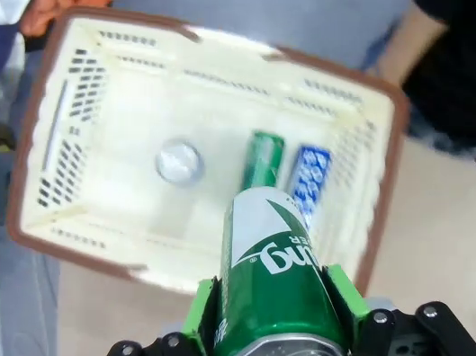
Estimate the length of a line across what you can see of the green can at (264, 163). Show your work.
Physical size ~ 4.9 cm
Edge pixels: (245, 160), (279, 166)
Size in the image = sqrt((279 - 245)**2 + (166 - 160)**2) = 35 px
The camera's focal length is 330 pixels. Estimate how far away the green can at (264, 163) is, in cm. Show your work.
Depth = focal length * physical size / size in the image = 330 * 4.9 / 35 = 46.2 cm
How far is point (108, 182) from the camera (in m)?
0.471
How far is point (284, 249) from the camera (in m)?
0.142
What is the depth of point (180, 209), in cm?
48.9
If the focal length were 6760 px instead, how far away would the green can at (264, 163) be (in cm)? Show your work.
Depth = focal length * physical size / size in the image = 6760 * 4.9 / 35 = 946.4 cm
